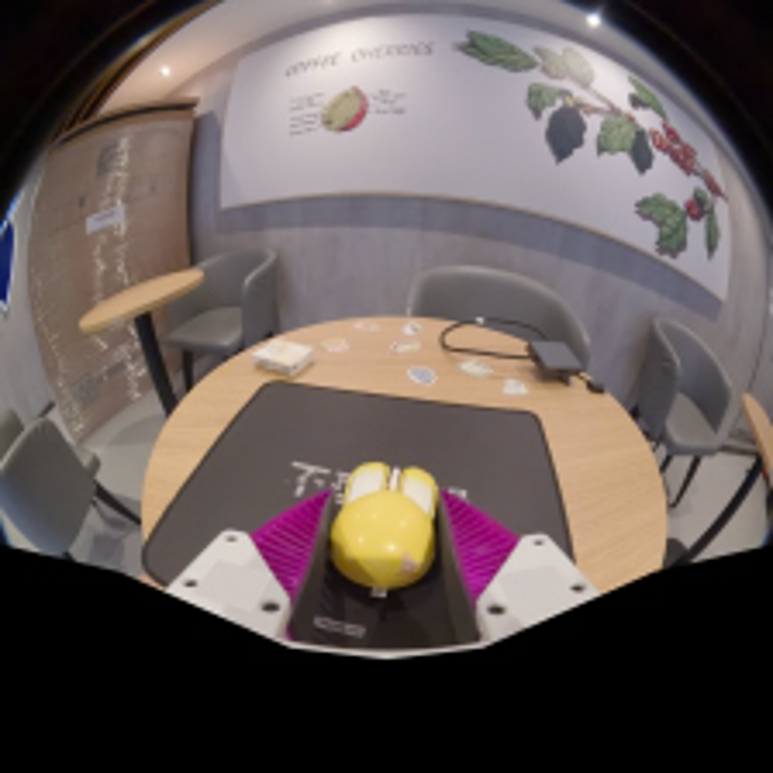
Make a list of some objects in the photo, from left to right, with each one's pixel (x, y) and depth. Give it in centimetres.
gray chair: [232, 308], 157.8 cm
white card box: [277, 357], 35.1 cm
black desk mat: [291, 443], 24.9 cm
small paper sticker: [422, 374], 36.3 cm
gray chair: [446, 291], 105.4 cm
small paper sticker: [474, 367], 38.5 cm
round wooden table: [612, 488], 21.2 cm

